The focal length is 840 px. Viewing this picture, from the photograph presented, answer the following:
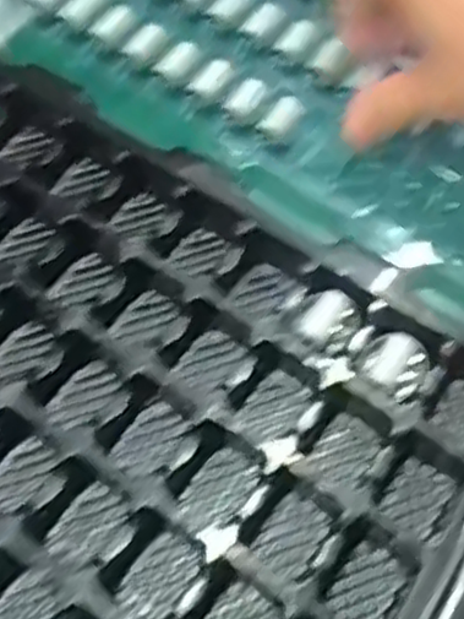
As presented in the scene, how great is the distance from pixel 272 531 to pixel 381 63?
8.16 inches

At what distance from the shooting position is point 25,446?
346 mm

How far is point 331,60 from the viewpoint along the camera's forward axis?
1.286ft

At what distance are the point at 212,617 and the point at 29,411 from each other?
101mm

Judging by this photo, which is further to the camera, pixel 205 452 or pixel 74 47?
pixel 74 47

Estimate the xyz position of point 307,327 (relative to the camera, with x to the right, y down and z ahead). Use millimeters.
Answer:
(31, 7, 343)

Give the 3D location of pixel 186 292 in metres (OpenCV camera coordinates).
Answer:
(-0.018, -0.007, 0.340)

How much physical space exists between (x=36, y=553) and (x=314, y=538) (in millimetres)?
100

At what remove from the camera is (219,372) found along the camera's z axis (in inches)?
13.84

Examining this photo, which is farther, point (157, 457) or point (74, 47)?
point (74, 47)

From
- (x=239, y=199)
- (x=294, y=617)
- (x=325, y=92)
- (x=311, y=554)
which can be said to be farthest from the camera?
(x=325, y=92)

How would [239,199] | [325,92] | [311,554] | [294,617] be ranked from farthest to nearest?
[325,92] → [239,199] → [311,554] → [294,617]

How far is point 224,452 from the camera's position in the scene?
1.112 feet

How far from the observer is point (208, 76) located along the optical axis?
393 millimetres

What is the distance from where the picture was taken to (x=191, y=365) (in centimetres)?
35.8

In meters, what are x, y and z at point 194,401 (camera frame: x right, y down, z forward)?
(-0.014, 0.034, 0.321)

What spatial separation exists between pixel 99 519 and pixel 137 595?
0.108 ft

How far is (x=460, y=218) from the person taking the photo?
368 millimetres

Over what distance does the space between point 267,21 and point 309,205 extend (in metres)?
0.102

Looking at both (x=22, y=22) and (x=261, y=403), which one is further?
(x=22, y=22)

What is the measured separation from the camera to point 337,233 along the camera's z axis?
372mm

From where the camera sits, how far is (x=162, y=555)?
0.323 meters
